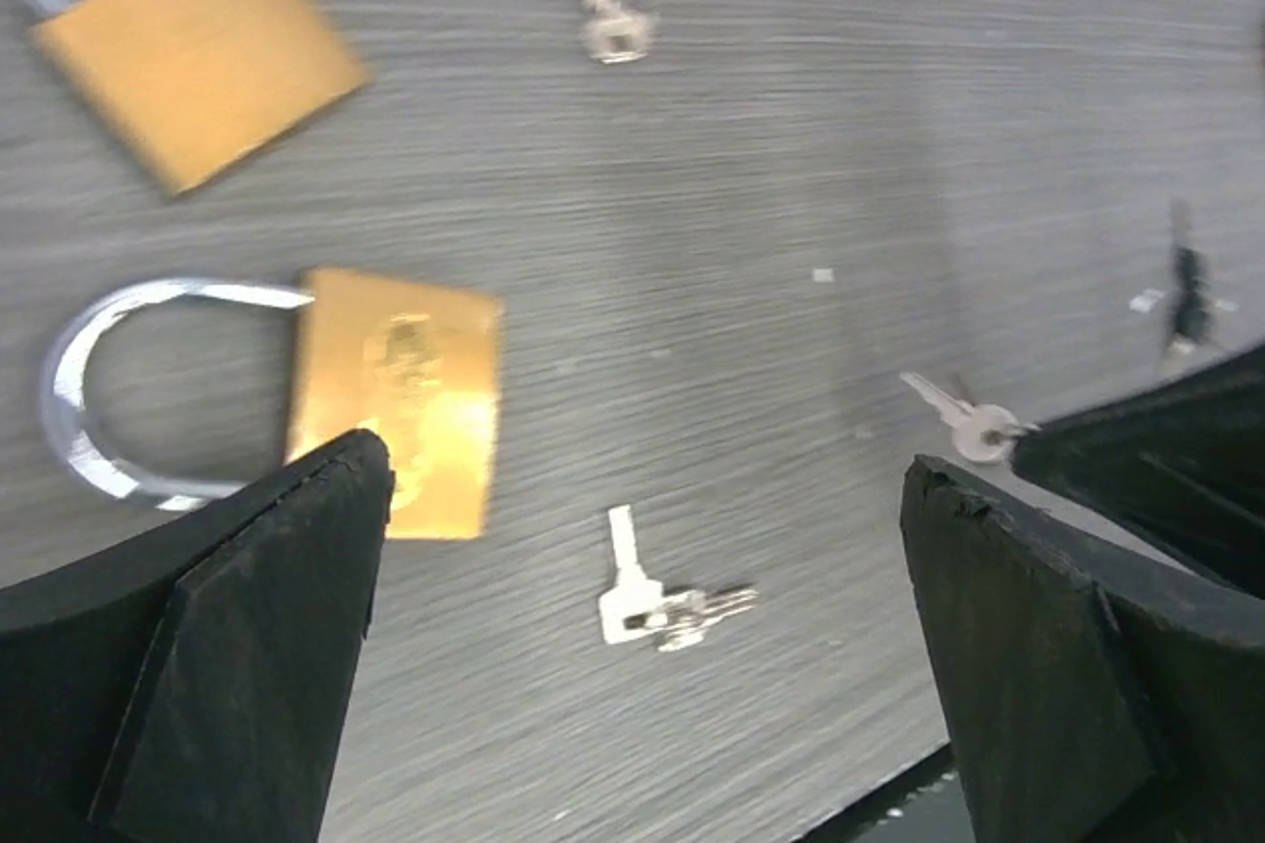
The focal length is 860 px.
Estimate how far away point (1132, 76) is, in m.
0.475
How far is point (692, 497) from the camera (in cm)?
28.4
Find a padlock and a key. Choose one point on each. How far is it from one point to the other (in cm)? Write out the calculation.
Padlock: pixel (202, 54), depth ≈ 20.1 cm
Key: pixel (630, 604), depth ≈ 26.4 cm
Gap in the image plane ≈ 17.6 cm
Depth gap = 26.4 − 20.1 = 6.3 cm
Straight-line distance = √(gap in the image plane² + depth gap²) = √(17.6² + 6.3²) = 18.7 cm
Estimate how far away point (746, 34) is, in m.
0.319
